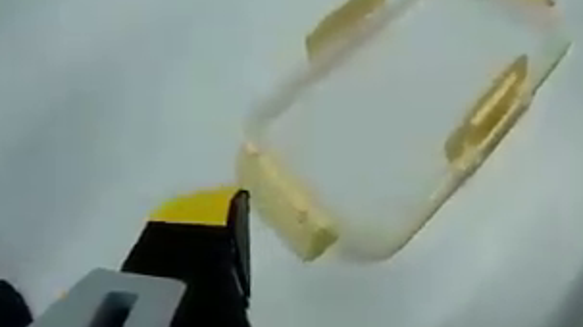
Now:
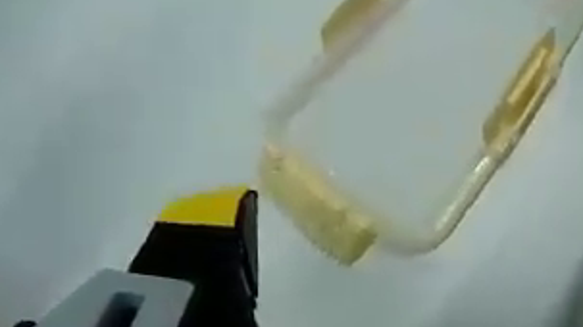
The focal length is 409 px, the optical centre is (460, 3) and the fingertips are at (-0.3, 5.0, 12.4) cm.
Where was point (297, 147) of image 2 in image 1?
[275, 147]
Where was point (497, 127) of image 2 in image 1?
[460, 147]
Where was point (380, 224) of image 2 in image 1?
[340, 226]
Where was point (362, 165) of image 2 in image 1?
[332, 170]
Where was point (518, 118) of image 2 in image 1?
[483, 139]
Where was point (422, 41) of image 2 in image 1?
[403, 58]
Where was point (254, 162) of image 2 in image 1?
[233, 159]
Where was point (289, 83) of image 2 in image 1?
[272, 86]
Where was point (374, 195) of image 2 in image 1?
[338, 198]
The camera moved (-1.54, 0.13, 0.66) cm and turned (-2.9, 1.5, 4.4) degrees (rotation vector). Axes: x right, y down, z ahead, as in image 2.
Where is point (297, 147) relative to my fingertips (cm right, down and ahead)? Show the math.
Match in image 1: (275, 147)
Lens distortion: too large to triangulate
Depth by eye ≈ 18.5 cm
Right of the camera ≈ -8.2 cm
Down from the camera ≈ 7.2 cm
Offset = (right, down, depth) - fingertips = (-8.2, 7.2, 18.5) - (-0.3, 5.0, 12.4) = (-7.9, 2.2, 6.1) cm
If I closed now, would that point be between the fingertips? no
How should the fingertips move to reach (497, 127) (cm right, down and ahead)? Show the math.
Match in image 1: (460, 147)
Lens distortion: small
Without the rotation = (460, 147) rotated by (2.9, -1.5, -4.4) degrees = (459, 124)
Parallax in x = 459 - 497 = -38 px
Pixels from centre = 459 - 460 = -1 px
Depth = (focal length · move right - pixels from centre · move ahead) / parallax = (409 · (-1.54) - (-1) · 0.66) / (-38) = (-629.86 - (-0.66)) / (-38) = -629.2 / (-38) = 16.6 cm
Right of the camera ≈ 1.5 cm
Down from the camera ≈ 5.2 cm
Offset = (right, down, depth) - fingertips = (1.5, 5.2, 16.6) - (-0.3, 5.0, 12.4) = (1.8, 0.2, 4.2) cm
If I closed now, would that point be between the fingertips? no
